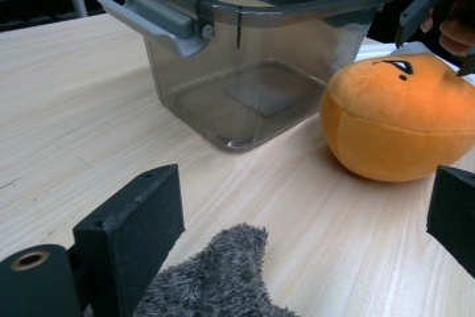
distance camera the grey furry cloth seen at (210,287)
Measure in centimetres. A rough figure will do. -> about 15 cm
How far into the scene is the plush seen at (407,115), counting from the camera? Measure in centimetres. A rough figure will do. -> about 20 cm
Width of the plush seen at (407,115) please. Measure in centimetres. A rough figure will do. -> about 12 cm
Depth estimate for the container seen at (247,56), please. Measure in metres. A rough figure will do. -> about 0.19 m
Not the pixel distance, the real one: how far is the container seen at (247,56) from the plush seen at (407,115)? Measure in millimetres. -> about 119 mm
